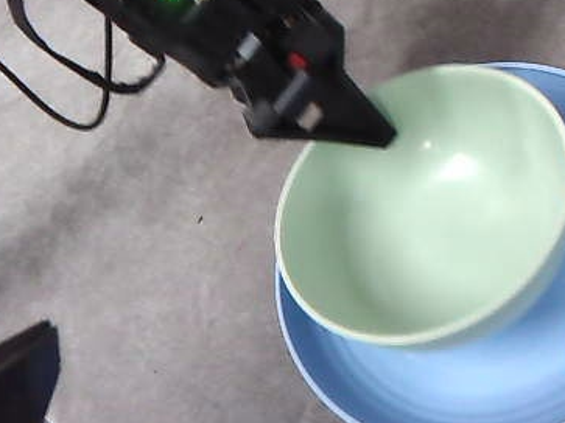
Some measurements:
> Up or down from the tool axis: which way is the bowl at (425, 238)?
down
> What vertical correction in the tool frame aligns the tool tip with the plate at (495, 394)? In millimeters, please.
down 130 millimeters
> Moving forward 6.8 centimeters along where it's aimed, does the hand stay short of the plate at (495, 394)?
yes
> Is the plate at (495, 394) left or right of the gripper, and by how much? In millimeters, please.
right 78 millimeters
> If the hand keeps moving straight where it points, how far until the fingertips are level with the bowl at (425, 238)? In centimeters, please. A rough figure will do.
21 centimeters
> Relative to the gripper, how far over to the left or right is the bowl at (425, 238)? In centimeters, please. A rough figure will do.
right 5 centimeters
